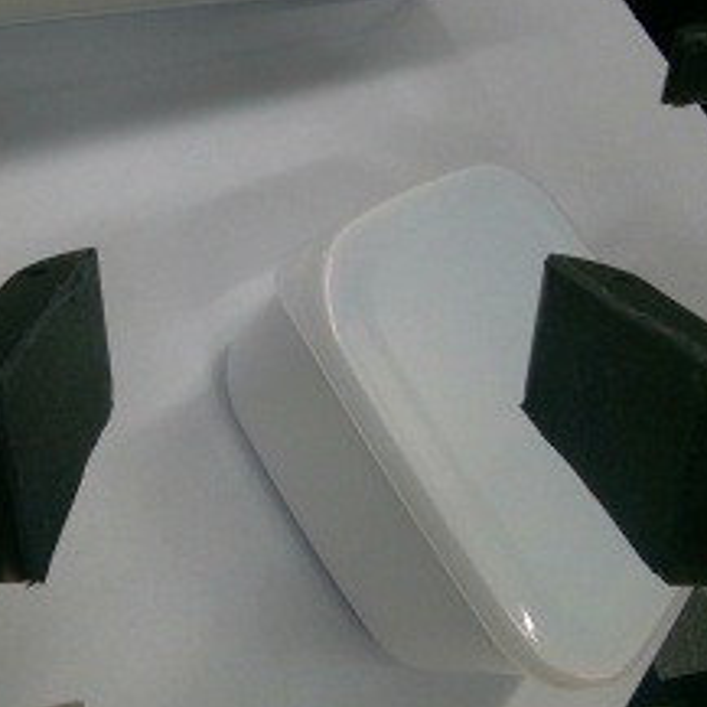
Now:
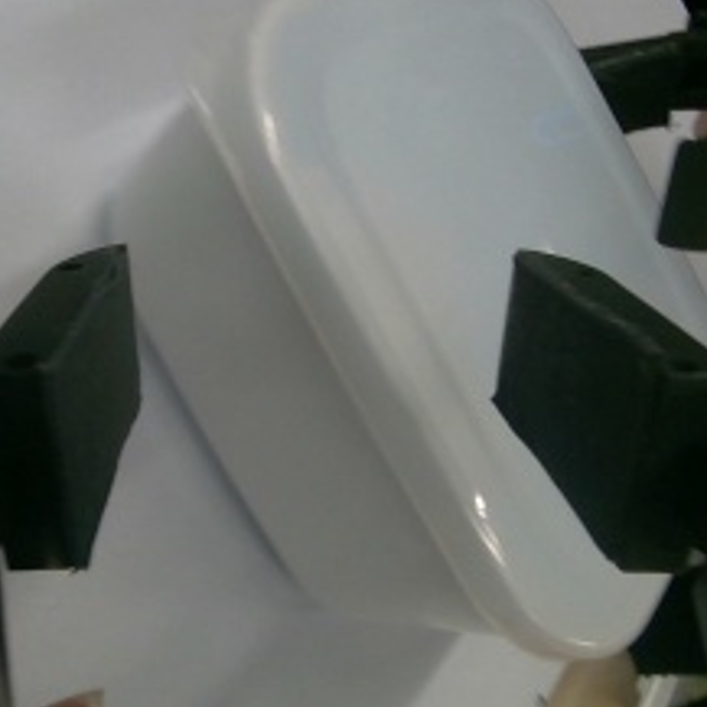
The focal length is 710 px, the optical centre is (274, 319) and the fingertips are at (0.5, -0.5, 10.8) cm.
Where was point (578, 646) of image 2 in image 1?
[586, 679]
